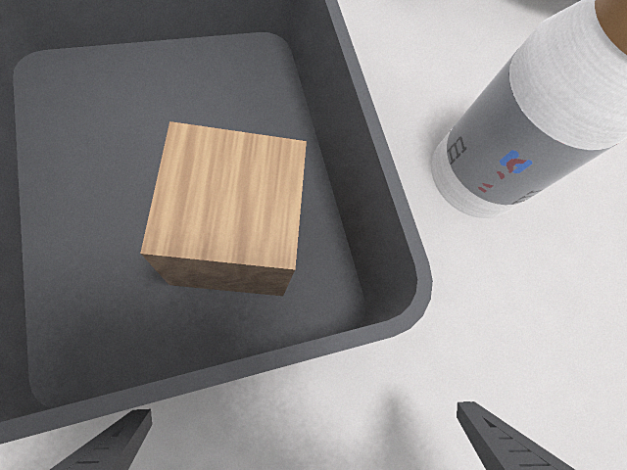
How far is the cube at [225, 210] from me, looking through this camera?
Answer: It's 10.9 centimetres away.
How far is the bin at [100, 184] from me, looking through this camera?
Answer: It's 14.7 centimetres away.
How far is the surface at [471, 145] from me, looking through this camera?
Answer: It's 14.4 centimetres away.
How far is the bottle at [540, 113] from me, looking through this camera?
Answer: It's 11.5 centimetres away.
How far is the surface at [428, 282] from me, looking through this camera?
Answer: It's 10.2 centimetres away.
